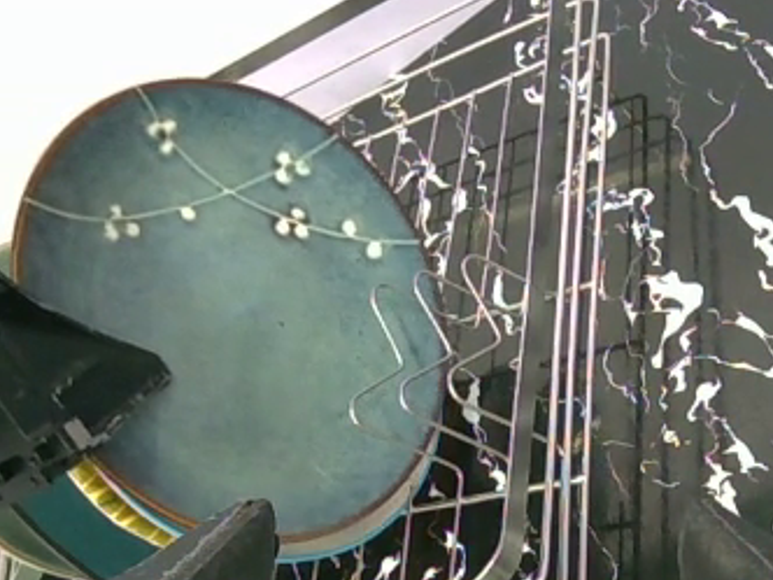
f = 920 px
(1) whats the distance gripper tips -> the racked dark teal plate @ (199, 220)
Solution: The gap between the jaw tips and the racked dark teal plate @ (199, 220) is about 11.8 inches.
